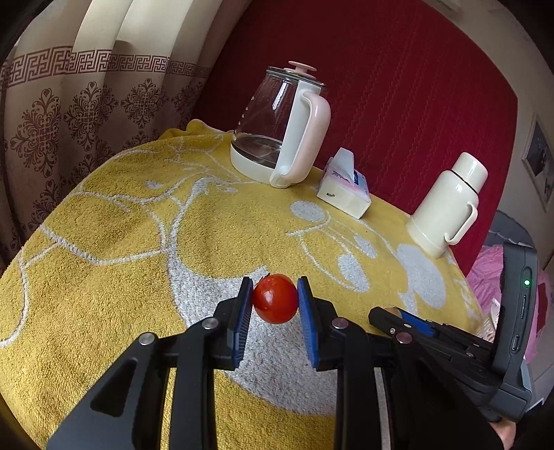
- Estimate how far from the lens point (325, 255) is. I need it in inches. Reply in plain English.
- Point (325, 255) appears at a camera distance of 9.9 in.
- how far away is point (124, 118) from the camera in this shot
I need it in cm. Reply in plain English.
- The distance between the lens and point (124, 118) is 42.6 cm.
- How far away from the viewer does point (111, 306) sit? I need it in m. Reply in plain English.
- Seen from the camera, point (111, 306) lies at a depth of 0.113 m.
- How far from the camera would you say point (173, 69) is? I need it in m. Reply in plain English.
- Measured from the camera, point (173, 69) is 0.498 m away.
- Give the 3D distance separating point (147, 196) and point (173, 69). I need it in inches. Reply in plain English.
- Measured point to point, point (147, 196) and point (173, 69) are 23.6 in apart.
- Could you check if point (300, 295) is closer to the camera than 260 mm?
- yes
